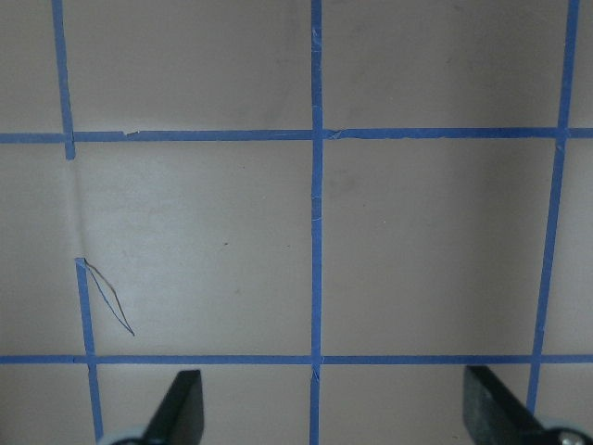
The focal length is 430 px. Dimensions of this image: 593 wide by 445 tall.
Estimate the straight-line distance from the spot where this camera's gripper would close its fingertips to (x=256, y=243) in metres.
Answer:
0.291

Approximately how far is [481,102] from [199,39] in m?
0.275

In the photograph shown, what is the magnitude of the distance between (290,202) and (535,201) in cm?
24.5

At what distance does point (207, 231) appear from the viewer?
0.441 metres

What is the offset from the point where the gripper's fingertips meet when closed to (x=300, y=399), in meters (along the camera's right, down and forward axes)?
(-0.009, 0.138, 0.317)

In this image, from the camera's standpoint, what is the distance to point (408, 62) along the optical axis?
0.407 meters

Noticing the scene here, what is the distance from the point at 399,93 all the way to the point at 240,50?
157mm

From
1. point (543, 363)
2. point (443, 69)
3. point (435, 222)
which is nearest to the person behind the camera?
point (443, 69)

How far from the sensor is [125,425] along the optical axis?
48.6cm

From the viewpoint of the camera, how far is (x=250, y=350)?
0.466 meters

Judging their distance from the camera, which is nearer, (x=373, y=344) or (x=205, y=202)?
(x=205, y=202)

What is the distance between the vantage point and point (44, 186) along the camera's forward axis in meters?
0.434

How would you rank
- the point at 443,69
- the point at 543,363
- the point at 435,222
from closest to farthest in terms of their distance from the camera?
1. the point at 443,69
2. the point at 435,222
3. the point at 543,363

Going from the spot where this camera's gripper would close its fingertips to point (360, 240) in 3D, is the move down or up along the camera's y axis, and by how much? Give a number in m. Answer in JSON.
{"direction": "up", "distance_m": 0.039}

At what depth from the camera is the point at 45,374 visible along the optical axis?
47.4 centimetres

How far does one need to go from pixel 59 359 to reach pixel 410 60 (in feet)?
1.575

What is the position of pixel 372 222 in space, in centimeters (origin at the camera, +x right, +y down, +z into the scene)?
(7.6, 0.0, 43.8)

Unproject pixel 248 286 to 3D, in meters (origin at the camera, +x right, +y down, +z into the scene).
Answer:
(-0.052, 0.067, 0.452)

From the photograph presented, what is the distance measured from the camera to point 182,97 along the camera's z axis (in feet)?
1.364

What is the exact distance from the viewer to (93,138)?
424 mm

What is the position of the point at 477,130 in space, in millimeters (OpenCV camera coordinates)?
(174, -90, 419)

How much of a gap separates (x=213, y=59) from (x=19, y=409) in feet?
1.447

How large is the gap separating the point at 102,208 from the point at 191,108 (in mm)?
136

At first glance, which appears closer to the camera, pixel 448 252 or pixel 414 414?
pixel 448 252

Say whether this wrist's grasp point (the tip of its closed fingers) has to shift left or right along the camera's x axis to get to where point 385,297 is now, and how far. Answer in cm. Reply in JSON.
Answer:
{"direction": "right", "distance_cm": 8.0}

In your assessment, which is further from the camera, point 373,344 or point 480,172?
point 373,344

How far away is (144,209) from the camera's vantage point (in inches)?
17.23
